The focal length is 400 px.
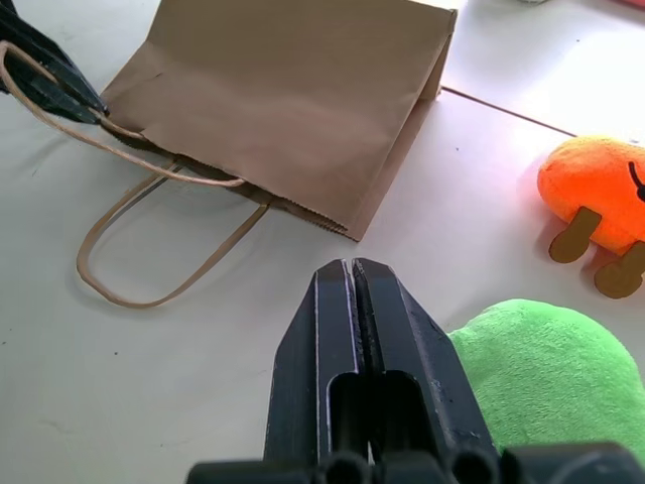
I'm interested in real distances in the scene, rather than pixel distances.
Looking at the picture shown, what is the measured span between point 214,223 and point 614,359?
8.08 inches

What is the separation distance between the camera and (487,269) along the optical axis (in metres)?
0.218

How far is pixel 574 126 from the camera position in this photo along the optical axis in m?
0.280

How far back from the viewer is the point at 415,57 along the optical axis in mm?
240

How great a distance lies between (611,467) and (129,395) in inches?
7.49

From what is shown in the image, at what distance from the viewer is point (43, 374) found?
0.190 meters

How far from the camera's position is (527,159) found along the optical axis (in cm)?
26.2

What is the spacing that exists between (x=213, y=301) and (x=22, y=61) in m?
0.172

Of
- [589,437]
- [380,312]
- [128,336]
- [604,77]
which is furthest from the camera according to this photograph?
[604,77]

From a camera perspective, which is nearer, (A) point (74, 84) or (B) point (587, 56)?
(A) point (74, 84)

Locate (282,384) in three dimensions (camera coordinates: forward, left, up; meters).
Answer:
(0.065, 0.006, -0.023)

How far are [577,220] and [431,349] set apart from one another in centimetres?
17.6

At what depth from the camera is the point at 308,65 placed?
25.1cm

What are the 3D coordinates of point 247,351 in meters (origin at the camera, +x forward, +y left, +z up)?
(0.196, 0.035, -0.054)

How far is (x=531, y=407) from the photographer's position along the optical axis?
14.7 cm

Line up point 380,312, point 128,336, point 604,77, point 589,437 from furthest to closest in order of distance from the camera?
1. point 604,77
2. point 128,336
3. point 589,437
4. point 380,312

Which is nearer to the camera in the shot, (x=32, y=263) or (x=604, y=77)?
(x=32, y=263)

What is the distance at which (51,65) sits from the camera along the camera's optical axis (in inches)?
9.04

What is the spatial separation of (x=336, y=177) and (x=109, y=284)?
0.140 m

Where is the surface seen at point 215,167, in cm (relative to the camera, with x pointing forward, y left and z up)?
(25.7, 6.7, 4.8)

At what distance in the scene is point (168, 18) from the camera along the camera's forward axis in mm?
285

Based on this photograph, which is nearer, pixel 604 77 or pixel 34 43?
pixel 34 43

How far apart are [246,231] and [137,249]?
64 mm
